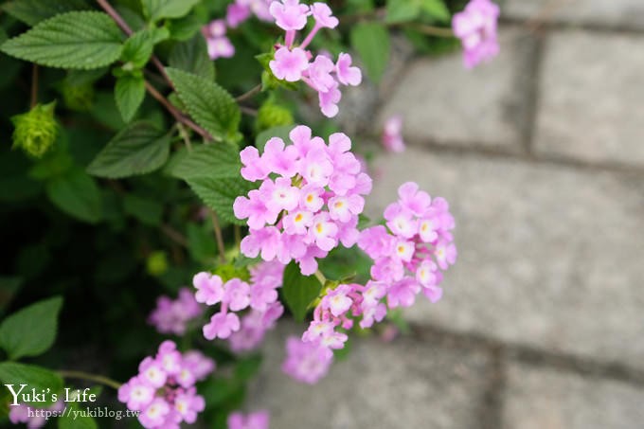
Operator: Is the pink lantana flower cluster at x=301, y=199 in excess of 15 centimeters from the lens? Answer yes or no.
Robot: Yes.
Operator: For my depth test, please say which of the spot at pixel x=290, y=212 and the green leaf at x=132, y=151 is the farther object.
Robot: The more distant is the green leaf at x=132, y=151.
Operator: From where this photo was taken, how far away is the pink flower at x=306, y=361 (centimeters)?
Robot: 38.5 centimeters or so.
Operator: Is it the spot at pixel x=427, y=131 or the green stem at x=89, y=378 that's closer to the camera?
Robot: Going with the green stem at x=89, y=378.
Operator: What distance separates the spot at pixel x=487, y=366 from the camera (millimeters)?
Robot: I'd say 406 millimeters.
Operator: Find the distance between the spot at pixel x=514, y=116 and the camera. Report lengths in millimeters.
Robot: Close to 509 millimeters.
